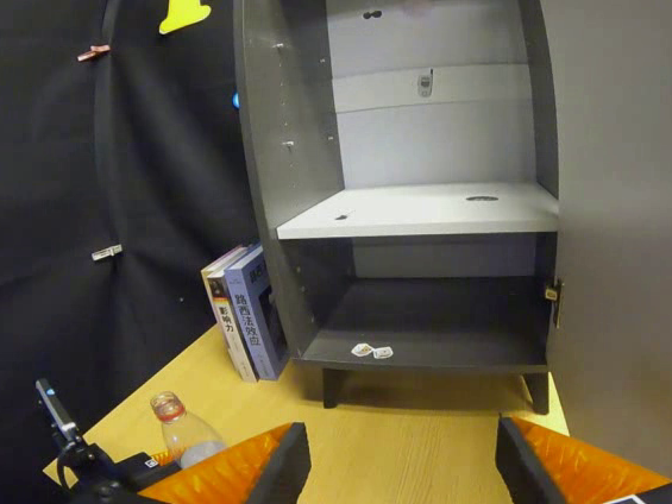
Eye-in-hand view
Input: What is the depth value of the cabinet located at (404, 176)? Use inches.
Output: 23.8
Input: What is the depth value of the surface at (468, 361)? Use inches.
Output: 16.8
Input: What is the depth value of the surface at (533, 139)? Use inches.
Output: 20.5
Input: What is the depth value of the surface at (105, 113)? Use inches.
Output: 32.5
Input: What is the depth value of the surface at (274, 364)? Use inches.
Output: 24.9
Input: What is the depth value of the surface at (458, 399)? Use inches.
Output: 20.2
